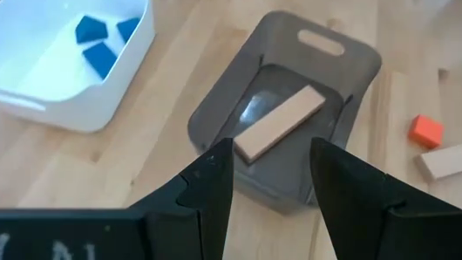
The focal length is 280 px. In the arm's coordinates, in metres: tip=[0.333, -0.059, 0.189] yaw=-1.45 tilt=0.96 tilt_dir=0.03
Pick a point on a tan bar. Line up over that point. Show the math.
Tan bar: at (280, 123)
Spot straight below the gripper: (229, 239)
Error right in the picture ≈ 0.052 m
Error up in the picture ≈ 0.120 m
Picture right, in the arm's axes = (cos(yaw), sin(yaw)) = (cos(-1.45), sin(-1.45)) = (0.121, -0.993)
Picture up, in the arm's axes = (-sin(yaw), cos(yaw)) = (0.993, 0.121)
Move = error right · picture right + error up · picture up = 0.052 · (0.121, -0.993) + 0.120 · (0.993, 0.121) = (0.125, -0.037) m
New position = tip + move = (0.333, -0.059) + (0.125, -0.037) = (0.458, -0.096) m
Length of the move = √(0.125² + (-0.037)²) = 0.130 m
Lined up before the move (within 0.02 m)? 0.130 ≥ 0.02, so no
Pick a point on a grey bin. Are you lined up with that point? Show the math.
Grey bin: at (314, 82)
Spot straight below the gripper: (229, 239)
Error right in the picture ≈ 0.105 m
Error up in the picture ≈ 0.191 m
Picture right, in the arm's axes = (cos(yaw), sin(yaw)) = (cos(-1.45), sin(-1.45)) = (0.121, -0.993)
Picture up, in the arm's axes = (-sin(yaw), cos(yaw)) = (0.993, 0.121)
Move = error right · picture right + error up · picture up = 0.105 · (0.121, -0.993) + 0.191 · (0.993, 0.121) = (0.202, -0.081) m
New position = tip + move = (0.333, -0.059) + (0.202, -0.081) = (0.535, -0.140) m
Length of the move = √(0.202² + (-0.081)²) = 0.218 m
Lined up (within 0.02 m)? 0.218 ≥ 0.02, so no
